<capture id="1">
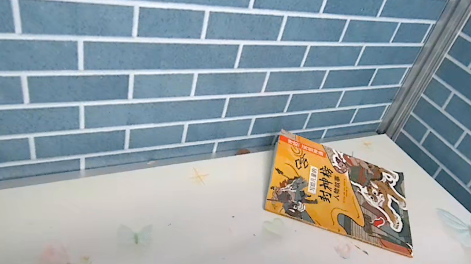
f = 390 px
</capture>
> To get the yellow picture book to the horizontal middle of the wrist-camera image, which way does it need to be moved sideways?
Left.
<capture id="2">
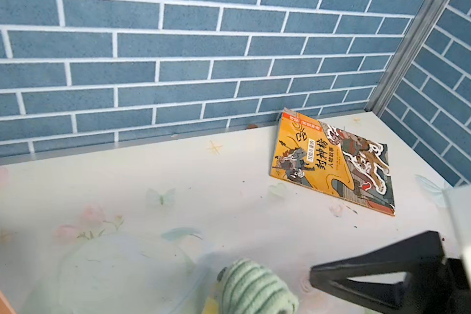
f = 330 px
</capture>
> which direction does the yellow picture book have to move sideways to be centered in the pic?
Left.
